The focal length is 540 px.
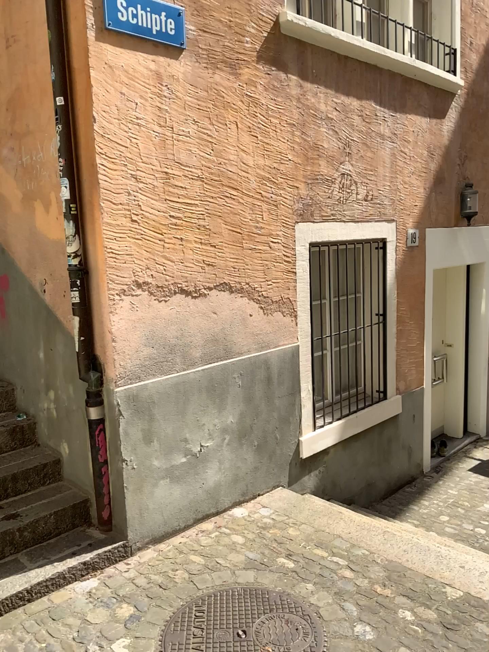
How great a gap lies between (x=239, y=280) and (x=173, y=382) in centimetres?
80

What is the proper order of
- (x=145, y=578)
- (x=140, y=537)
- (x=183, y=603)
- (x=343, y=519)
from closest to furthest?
1. (x=183, y=603)
2. (x=145, y=578)
3. (x=140, y=537)
4. (x=343, y=519)

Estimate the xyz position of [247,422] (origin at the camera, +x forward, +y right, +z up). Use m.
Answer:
(3.66, 0.01, -0.67)

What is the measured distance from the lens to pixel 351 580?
2730 millimetres

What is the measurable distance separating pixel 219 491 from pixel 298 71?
2.89m

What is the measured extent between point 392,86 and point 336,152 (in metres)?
0.99

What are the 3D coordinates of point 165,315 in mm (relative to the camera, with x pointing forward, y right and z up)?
(3098, -457, 47)

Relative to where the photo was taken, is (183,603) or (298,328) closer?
(183,603)

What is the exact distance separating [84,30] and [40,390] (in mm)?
2093

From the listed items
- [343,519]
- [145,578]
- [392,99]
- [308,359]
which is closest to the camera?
[145,578]

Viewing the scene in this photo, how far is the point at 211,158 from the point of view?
325cm

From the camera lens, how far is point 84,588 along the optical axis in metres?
2.72

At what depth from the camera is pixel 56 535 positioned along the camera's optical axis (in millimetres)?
3055

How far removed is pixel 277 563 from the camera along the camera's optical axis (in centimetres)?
290

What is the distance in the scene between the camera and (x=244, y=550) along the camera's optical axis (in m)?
3.03

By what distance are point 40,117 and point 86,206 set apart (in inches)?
28.1

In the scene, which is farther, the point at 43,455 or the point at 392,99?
the point at 392,99

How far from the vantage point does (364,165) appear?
441cm

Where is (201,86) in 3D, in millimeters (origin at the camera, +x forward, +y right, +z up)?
(3145, -257, 1379)

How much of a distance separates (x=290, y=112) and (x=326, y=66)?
0.56m

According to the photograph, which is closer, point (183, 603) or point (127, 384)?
point (183, 603)

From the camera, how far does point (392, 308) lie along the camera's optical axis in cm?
488

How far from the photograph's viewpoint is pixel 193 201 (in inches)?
125
